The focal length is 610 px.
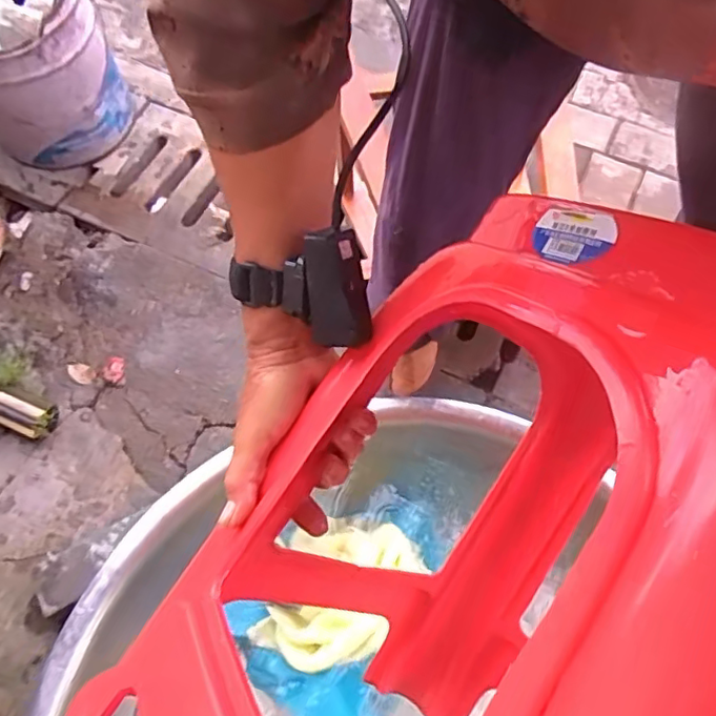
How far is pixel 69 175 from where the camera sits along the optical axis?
4.167 ft

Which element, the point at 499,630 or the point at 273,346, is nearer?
the point at 273,346

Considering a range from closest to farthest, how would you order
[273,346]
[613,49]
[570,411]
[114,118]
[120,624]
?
1. [613,49]
2. [273,346]
3. [570,411]
4. [120,624]
5. [114,118]

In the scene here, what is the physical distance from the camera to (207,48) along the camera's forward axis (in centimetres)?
32.1

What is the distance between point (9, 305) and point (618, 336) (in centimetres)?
118.1

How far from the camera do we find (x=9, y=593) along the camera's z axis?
91.9 centimetres

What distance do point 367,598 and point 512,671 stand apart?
13.95 inches

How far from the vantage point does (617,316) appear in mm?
254

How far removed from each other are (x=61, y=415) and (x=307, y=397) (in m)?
0.781

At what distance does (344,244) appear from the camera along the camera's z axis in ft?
1.170

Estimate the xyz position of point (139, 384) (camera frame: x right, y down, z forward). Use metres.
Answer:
(-0.360, 0.042, 1.076)

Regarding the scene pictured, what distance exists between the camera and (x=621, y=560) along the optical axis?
214 mm

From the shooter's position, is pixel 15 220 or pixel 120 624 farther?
pixel 15 220

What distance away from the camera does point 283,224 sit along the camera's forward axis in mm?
373

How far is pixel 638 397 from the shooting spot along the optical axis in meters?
0.234

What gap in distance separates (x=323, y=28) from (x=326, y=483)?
293mm

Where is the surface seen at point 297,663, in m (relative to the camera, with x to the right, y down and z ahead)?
(-0.067, 0.362, 0.749)

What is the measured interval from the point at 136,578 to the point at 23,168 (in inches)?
36.23

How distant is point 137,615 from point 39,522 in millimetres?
328

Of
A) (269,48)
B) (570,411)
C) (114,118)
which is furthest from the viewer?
(114,118)

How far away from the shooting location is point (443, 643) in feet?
1.924

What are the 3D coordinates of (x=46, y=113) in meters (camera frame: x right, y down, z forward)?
(-0.540, -0.435, 1.126)

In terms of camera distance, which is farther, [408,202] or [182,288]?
[182,288]
